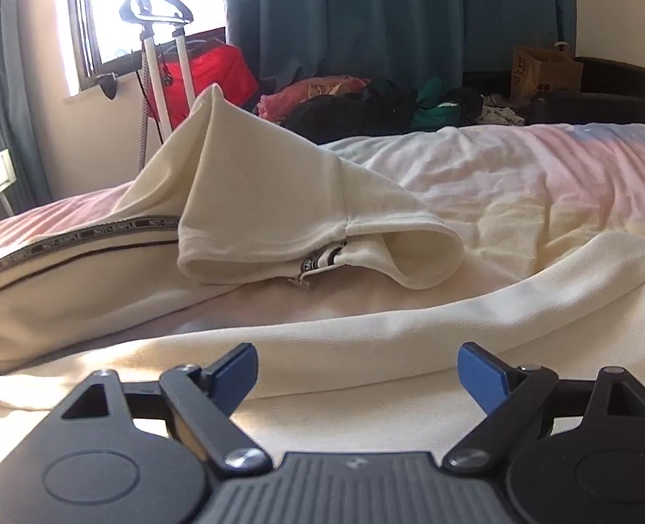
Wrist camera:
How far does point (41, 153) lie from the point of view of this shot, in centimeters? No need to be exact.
Depth: 143 centimeters.
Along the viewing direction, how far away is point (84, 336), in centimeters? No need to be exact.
Roughly 27 centimeters.
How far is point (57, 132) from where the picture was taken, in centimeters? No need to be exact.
I'd say 140 centimeters.
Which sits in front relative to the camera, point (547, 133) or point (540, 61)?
Point (547, 133), I think.
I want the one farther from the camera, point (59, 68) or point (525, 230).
Point (59, 68) is the more distant one.
